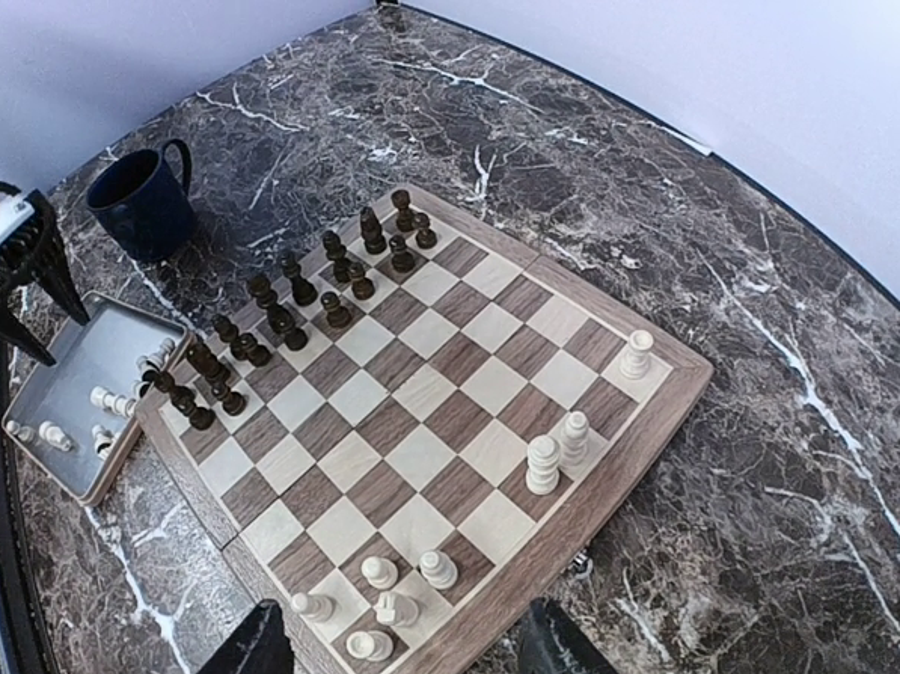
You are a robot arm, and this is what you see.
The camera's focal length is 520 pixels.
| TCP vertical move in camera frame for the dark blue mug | up |
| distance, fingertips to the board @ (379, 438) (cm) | 20.9 |
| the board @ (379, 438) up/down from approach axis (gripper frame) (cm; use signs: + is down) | +8.3 |
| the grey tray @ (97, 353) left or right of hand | left |
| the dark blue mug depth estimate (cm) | 40.7 |
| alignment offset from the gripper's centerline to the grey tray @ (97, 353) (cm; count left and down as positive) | (+28.6, +8.7) |
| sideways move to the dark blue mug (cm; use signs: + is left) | +24.0 |
